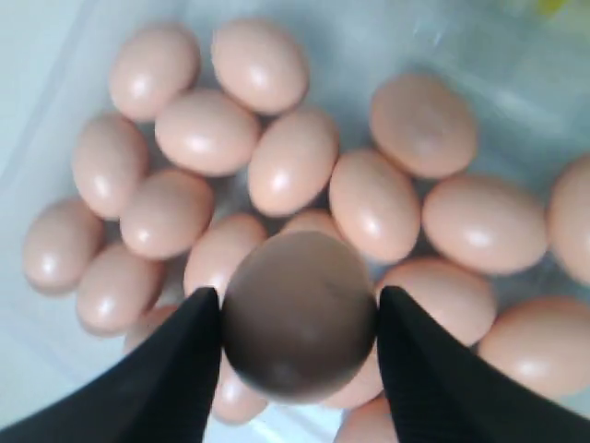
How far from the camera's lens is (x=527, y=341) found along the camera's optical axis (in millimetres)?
203

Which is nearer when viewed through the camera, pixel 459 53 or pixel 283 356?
pixel 283 356

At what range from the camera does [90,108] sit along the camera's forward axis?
306mm

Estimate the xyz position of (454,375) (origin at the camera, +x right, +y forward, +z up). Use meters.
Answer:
(0.027, 0.077, -0.029)

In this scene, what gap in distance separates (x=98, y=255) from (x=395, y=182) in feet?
0.55

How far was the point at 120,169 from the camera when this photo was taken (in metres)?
0.24

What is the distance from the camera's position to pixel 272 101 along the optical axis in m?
0.24

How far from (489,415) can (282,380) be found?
0.05m

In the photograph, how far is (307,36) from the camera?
0.903ft

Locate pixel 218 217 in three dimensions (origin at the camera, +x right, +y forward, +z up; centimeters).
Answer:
(-4.5, 27.5, -1.0)

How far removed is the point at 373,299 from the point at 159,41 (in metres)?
0.19

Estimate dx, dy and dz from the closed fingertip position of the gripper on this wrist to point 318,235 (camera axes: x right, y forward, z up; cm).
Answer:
(0.5, 0.4, 2.2)

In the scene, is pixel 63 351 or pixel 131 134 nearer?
pixel 131 134

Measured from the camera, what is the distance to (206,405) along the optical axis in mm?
104

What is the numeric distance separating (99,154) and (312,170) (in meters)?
0.12

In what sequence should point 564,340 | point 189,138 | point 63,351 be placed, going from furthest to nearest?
point 63,351
point 189,138
point 564,340

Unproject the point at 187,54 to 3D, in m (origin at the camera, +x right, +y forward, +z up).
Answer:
(-0.056, 0.243, 0.078)

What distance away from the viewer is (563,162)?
24.6 cm

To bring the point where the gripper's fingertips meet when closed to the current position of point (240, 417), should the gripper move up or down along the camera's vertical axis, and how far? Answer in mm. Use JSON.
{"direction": "down", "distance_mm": 78}

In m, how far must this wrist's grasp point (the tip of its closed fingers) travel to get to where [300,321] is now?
0.02

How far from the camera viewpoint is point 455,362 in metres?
0.08

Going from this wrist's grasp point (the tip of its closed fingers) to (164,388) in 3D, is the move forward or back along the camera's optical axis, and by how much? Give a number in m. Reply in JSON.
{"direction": "back", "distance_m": 0.045}

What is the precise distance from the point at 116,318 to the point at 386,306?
0.18 meters

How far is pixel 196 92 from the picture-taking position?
24.3 cm

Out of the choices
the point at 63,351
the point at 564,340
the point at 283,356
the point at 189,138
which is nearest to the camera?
the point at 283,356

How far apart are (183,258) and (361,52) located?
0.520 ft
